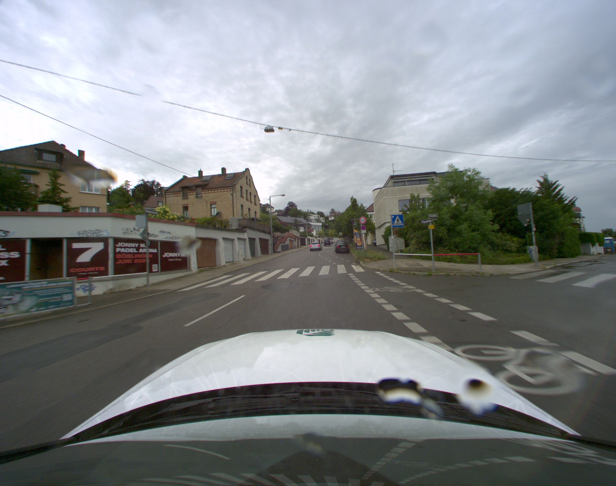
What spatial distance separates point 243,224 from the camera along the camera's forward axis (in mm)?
26127

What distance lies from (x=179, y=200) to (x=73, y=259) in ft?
95.2

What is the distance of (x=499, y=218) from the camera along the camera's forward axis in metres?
19.2

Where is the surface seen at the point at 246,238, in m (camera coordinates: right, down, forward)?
(-7.32, -0.33, 25.65)

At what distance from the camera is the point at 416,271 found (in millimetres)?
11947

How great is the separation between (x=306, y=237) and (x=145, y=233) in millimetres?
62589

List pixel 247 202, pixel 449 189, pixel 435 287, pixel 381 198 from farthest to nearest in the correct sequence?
pixel 247 202
pixel 381 198
pixel 449 189
pixel 435 287

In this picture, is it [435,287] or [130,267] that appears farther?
[130,267]

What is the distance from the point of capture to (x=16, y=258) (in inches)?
356

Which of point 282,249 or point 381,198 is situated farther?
point 282,249

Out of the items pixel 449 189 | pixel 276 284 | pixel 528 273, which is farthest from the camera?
pixel 449 189

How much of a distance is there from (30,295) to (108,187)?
30.7m

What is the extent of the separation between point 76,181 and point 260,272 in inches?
1013

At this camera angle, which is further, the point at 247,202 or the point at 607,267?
the point at 247,202

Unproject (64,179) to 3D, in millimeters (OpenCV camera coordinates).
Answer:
(-25882, -6350, 24060)

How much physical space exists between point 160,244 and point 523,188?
27340 millimetres

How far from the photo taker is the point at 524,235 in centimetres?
1854

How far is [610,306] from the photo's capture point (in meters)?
4.93

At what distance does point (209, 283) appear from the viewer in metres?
11.4

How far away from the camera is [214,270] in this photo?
16.7 metres

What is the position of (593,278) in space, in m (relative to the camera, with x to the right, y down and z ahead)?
(10.28, 1.34, 8.42)

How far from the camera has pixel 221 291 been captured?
9012mm

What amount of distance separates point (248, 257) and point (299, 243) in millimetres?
34570
